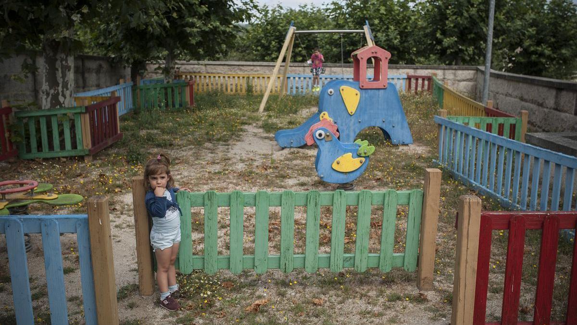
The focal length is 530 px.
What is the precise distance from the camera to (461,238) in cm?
350

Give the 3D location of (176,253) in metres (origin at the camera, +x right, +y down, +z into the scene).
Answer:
(-0.90, 0.73, 4.26)

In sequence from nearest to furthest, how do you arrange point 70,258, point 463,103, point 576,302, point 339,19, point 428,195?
1. point 576,302
2. point 428,195
3. point 70,258
4. point 463,103
5. point 339,19

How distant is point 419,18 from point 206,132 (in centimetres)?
1453

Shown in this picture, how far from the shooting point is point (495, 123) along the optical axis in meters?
8.41

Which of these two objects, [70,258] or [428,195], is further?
[70,258]

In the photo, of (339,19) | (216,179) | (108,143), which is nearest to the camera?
(216,179)

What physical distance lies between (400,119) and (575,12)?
12.7 meters

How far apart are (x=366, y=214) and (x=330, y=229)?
5.21ft

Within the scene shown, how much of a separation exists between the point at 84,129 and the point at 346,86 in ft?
15.8

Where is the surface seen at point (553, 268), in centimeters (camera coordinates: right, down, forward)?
(174, 70, 350)

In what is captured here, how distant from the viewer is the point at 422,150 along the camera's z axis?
33.4ft

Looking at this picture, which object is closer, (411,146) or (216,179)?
(216,179)

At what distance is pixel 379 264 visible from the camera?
4.46 m

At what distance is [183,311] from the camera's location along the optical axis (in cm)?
407

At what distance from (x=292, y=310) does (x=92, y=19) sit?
6574 millimetres

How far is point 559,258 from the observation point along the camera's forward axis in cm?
497

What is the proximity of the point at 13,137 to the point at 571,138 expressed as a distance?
8219 millimetres

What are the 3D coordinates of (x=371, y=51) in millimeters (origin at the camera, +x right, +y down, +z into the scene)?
(1604, -2135, 10219)

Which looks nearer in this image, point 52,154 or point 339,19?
point 52,154

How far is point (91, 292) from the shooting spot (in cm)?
354

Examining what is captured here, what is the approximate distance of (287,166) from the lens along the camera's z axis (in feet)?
28.9

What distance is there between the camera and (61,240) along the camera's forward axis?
555cm
